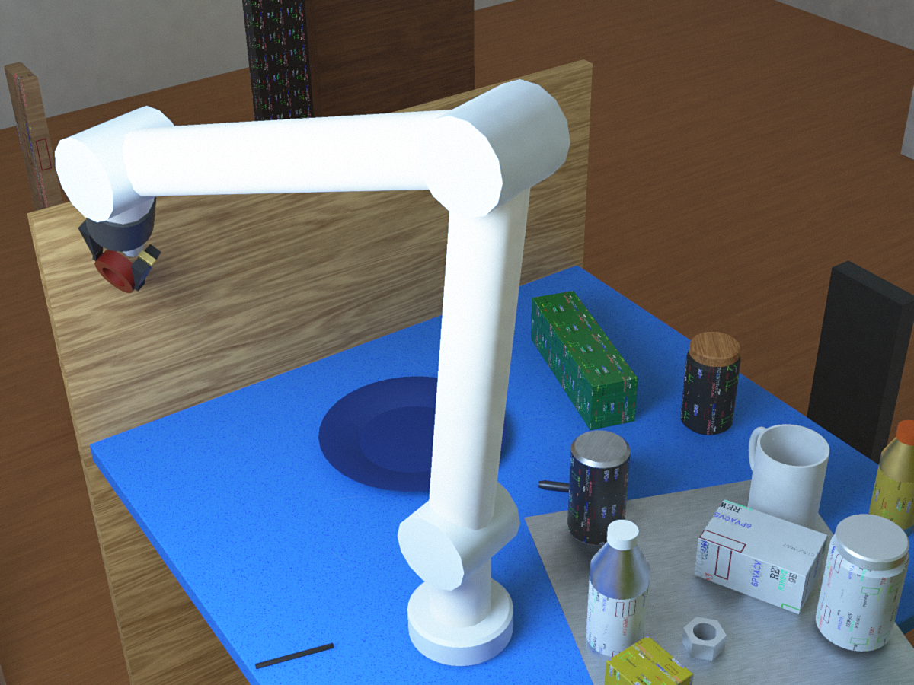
Between the jar @ (711,383) and the box @ (760,555), the more distant from the lens is the jar.
The plug @ (554,485) has a depth from the camera of 1.57 m.
From the viewpoint of this photo, point (534,201) is 1.91 m away.
Between the box @ (760,555) and the jar @ (711,383), the distance is 0.28 m.
Looking through the camera, point (654,295) is about 3.47 m away.
Point (57,441) and the plug @ (554,485) are 1.74 m apart.
Comparing how far point (453,628) and point (418,11) are from the camera, the nearer is point (453,628).
